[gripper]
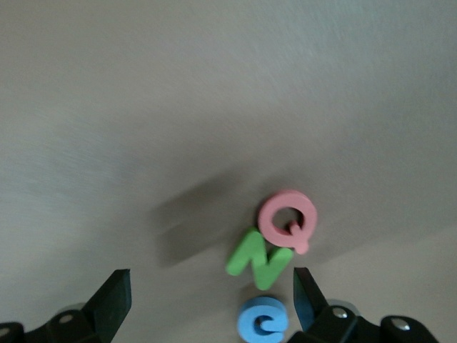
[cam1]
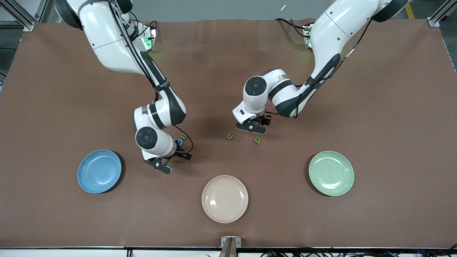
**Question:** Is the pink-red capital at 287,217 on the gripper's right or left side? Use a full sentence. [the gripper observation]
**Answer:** Relative to my fingers, the pink-red capital at 287,217 is on my right.

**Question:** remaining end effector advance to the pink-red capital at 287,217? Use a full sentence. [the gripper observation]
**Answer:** The remaining forward travel before the fingers are even with the pink-red capital at 287,217 is 5 mm.

